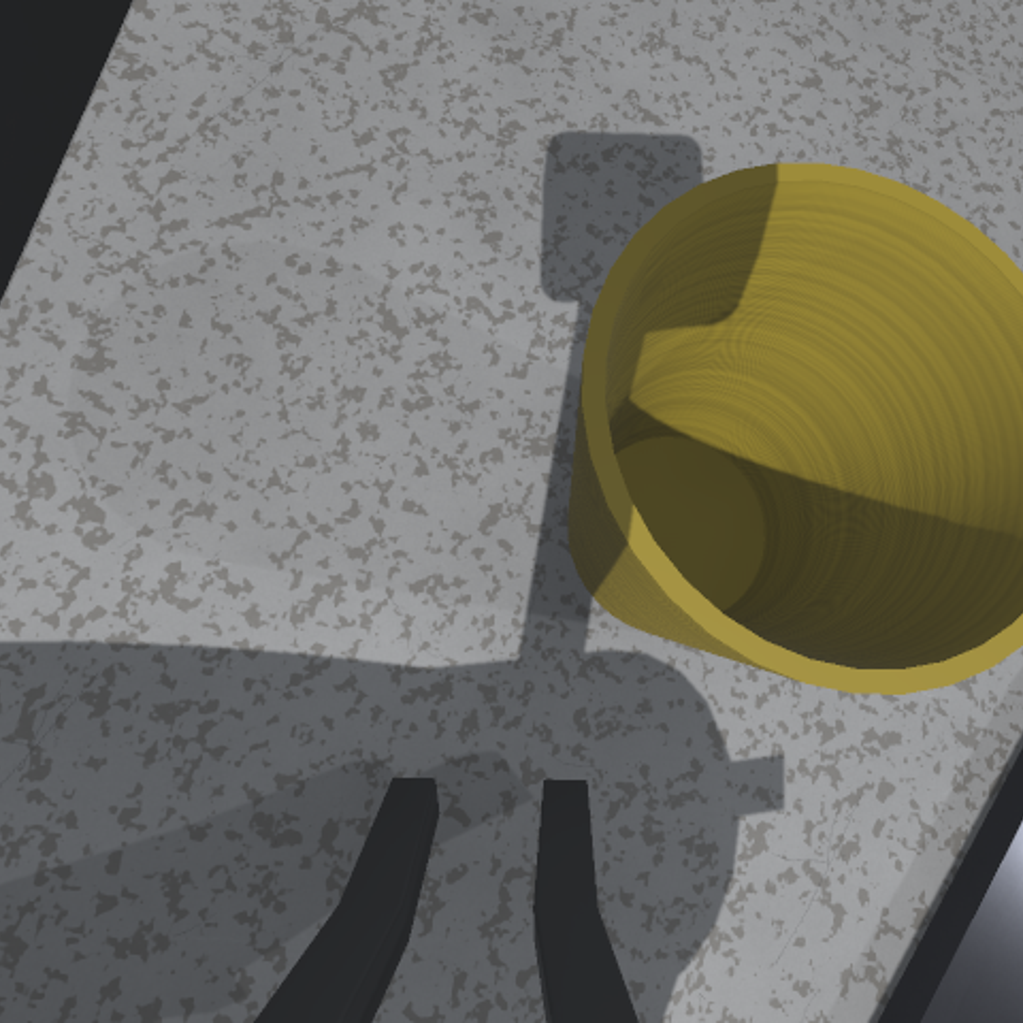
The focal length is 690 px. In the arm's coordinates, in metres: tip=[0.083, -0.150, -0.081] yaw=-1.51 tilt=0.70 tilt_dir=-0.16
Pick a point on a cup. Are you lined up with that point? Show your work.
Cup: pixel (830, 435)
Spot straight below the gripper: (489, 790)
Error right in the image ≈ 0.067 m
Error up in the image ≈ 0.075 m
Image right, in the arm's axes = (cos(yaw), sin(yaw)) = (cos(-1.51), sin(-1.51)) = (0.061, -0.998)
Image up, in the arm's axes = (-sin(yaw), cos(yaw)) = (0.998, 0.061)
Move = error right × image right + error up × image up = 0.067 × (0.061, -0.998) + 0.075 × (0.998, 0.061) = (0.079, -0.062) m
Target = tip + move = (0.083, -0.150) + (0.079, -0.062) = (0.162, -0.212) m
Length of the move = √(0.079² + (-0.062)²) = 0.100 m
Lined up (within 0.02 m)? 0.100 ≥ 0.02, so no
